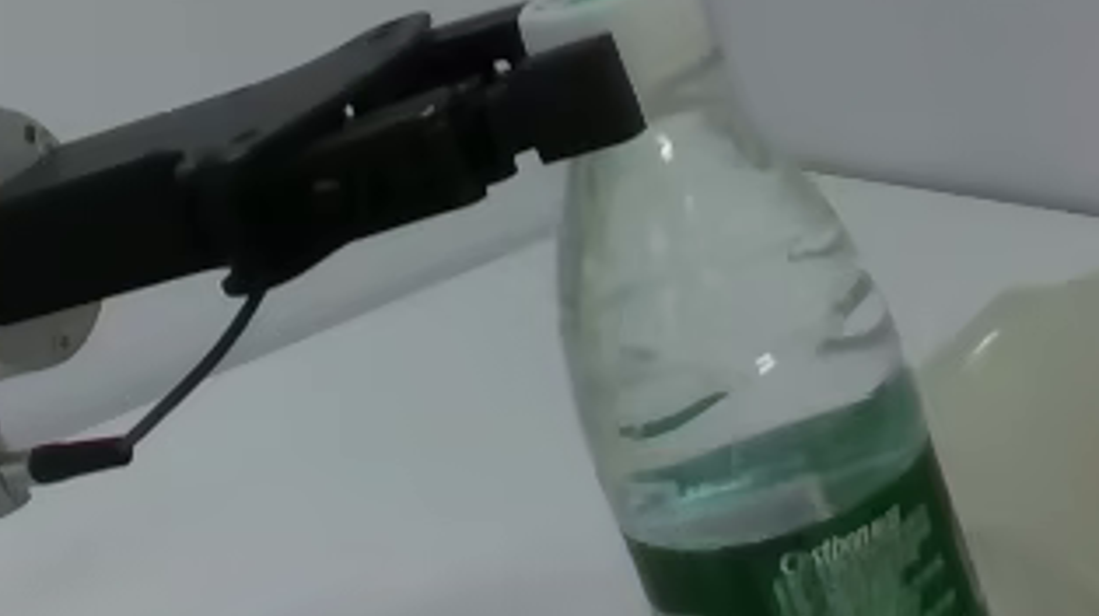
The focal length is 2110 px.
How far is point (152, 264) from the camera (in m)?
0.410
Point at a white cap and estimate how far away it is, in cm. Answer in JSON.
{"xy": [649, 5], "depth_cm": 36.7}
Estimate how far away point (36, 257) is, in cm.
42.2
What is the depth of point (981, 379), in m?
0.522
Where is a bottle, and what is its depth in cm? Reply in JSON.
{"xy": [757, 439], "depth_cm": 37.1}
